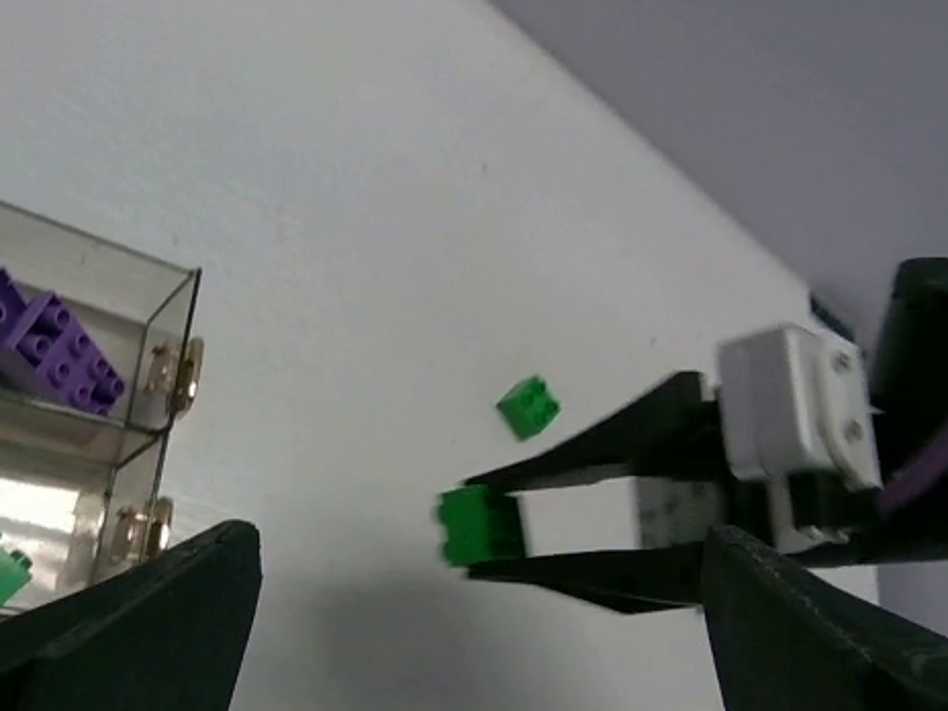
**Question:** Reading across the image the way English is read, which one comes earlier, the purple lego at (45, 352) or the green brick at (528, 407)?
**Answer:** the purple lego

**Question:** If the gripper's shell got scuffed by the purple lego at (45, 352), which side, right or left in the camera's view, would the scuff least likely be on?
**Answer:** right

